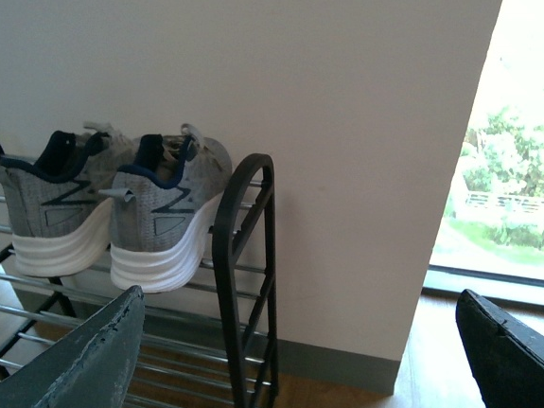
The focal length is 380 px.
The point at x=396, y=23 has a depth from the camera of 415 mm.
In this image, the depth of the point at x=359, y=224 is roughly 559 mm.
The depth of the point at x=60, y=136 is 373 mm.
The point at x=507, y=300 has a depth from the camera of 1009 mm.
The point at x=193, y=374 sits 818 mm from the camera.
